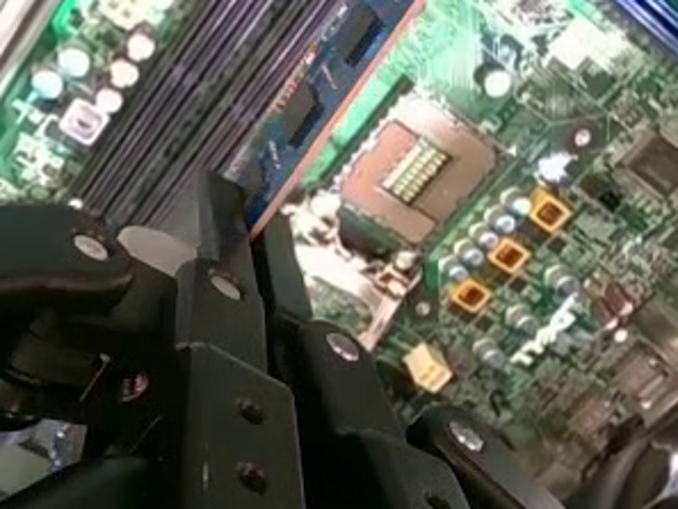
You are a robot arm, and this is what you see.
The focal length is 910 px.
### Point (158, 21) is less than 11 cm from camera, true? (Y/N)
N

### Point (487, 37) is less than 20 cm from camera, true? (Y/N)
N

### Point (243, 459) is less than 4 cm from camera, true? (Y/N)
N

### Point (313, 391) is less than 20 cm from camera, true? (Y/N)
Y

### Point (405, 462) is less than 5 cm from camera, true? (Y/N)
N

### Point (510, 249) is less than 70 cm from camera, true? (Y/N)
Y

